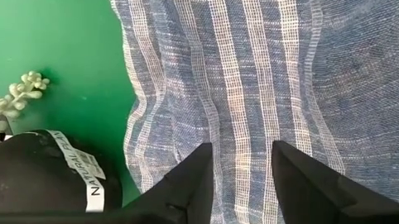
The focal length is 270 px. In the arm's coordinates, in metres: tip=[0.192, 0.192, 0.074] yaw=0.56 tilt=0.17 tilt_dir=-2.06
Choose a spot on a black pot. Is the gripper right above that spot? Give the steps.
Black pot: pixel (26, 182)
Where the gripper would land: (249, 93)
Gap right in the picture ≈ -0.112 m
Gap up in the picture ≈ -0.029 m
Picture right, in the arm's axes = (cos(yaw), sin(yaw)) = (cos(0.56), sin(0.56)) = (0.847, 0.531)
Picture up, in the arm's axes = (-sin(yaw), cos(yaw)) = (-0.531, 0.847)
Move = gap right × picture right + gap up × picture up = -0.112 × (0.847, 0.531) + (-0.029) × (-0.531, 0.847) = (-0.079, -0.084) m
Target = tip + move = (0.192, 0.192) + (-0.079, -0.084) = (0.113, 0.108) m
Distance to move = √((-0.079)² + (-0.084)²) = 0.115 m
Lined up (within 0.02 m)? 0.115 ≥ 0.02, so no
